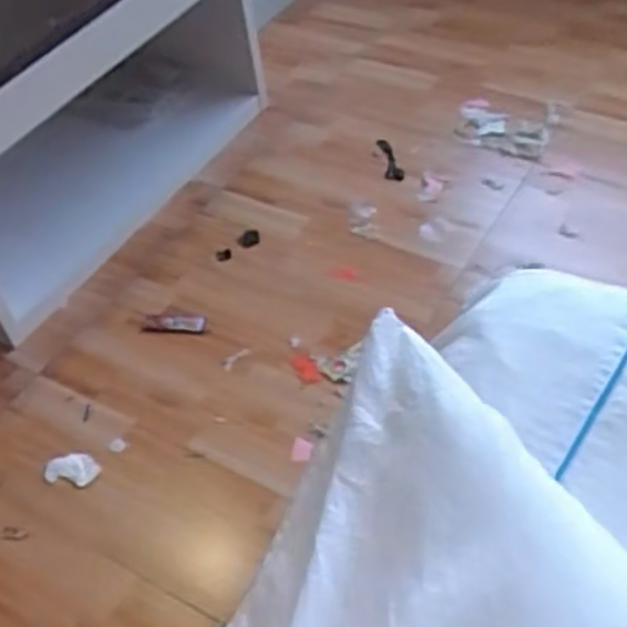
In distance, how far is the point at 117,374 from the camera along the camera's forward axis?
5.220 ft

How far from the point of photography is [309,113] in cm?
201.4

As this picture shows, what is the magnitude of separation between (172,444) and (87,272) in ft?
1.573

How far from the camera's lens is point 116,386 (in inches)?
61.60

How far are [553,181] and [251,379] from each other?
0.746 m

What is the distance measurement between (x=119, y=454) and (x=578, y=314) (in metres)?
0.880

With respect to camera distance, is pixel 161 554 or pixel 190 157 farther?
pixel 190 157

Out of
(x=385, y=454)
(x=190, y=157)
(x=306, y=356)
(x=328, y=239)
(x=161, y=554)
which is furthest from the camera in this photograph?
(x=190, y=157)

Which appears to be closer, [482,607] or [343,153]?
[482,607]

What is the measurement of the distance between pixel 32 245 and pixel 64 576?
64.9 centimetres

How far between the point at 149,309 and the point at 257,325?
0.234 metres

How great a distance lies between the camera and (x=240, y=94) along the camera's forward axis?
204.9cm

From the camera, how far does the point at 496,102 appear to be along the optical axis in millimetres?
1915

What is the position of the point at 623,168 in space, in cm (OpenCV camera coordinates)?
(63.5, -29.6, 174.4)

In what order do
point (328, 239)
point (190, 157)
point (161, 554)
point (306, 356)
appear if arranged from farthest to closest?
point (190, 157) > point (328, 239) > point (306, 356) > point (161, 554)

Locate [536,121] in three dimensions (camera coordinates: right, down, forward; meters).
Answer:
(0.490, -0.421, 1.874)

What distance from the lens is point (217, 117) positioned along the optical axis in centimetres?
206.9

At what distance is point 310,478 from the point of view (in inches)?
21.39

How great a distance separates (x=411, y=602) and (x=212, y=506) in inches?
37.54

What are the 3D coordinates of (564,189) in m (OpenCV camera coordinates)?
(0.511, -0.252, 1.735)

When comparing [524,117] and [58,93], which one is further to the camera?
[524,117]

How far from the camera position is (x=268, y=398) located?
1.522 m

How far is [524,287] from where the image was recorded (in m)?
0.932
